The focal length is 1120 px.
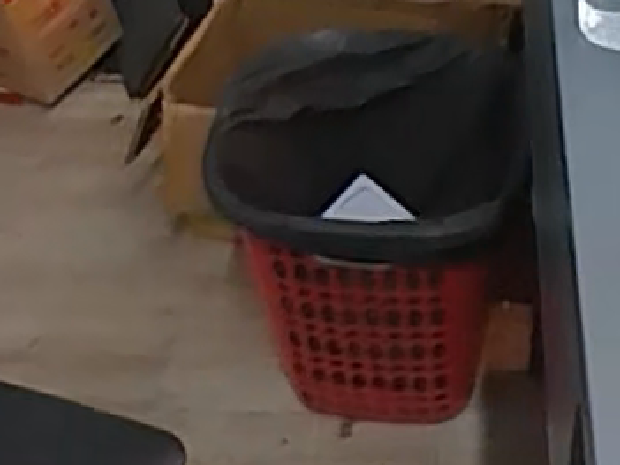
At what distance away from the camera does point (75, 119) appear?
1.87 meters

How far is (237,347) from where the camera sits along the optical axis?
144.6 centimetres

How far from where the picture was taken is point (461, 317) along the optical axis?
3.876 ft

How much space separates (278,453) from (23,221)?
0.58m

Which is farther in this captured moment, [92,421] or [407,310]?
[407,310]

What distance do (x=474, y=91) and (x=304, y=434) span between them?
1.494 ft

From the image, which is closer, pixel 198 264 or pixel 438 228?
pixel 438 228

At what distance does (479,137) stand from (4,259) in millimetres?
746

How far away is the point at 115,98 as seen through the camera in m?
1.89

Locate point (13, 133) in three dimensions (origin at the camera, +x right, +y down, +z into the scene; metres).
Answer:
(-0.471, -0.158, 1.812)

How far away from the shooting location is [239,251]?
5.174 feet

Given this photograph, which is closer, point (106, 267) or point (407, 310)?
point (407, 310)

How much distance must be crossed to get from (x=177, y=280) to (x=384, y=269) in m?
0.49

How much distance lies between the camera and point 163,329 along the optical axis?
1.50 meters

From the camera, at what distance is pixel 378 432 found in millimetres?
1349

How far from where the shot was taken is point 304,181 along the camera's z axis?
129.8 cm

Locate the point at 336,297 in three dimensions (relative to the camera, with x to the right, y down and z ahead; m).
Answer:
(0.028, 0.068, 1.161)

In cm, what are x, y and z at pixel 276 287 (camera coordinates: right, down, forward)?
(-3.6, 5.9, 120.7)

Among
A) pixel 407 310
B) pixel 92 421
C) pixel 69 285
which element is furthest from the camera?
pixel 69 285

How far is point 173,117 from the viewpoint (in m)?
1.45

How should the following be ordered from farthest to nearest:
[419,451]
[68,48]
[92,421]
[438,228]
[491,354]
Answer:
1. [68,48]
2. [491,354]
3. [419,451]
4. [438,228]
5. [92,421]

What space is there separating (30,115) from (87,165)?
0.20 meters

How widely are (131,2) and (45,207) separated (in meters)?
0.48
